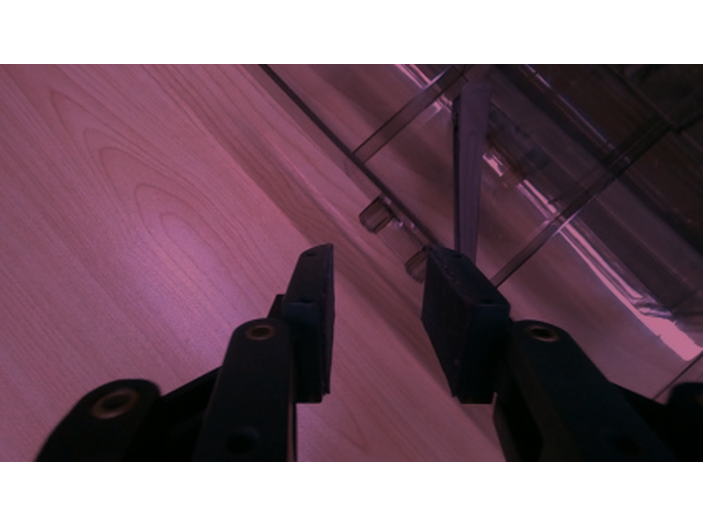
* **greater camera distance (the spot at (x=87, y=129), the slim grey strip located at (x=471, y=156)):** The spot at (x=87, y=129)
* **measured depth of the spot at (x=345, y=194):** 18.6 cm
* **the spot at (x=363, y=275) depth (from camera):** 18.0 cm
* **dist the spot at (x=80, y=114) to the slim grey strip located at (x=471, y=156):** 20.5 cm
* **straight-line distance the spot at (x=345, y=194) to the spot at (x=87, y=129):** 14.4 cm
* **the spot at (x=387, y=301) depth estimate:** 17.8 cm
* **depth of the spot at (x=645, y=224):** 18.3 cm
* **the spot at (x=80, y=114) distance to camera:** 19.4 cm
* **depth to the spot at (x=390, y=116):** 19.2 cm
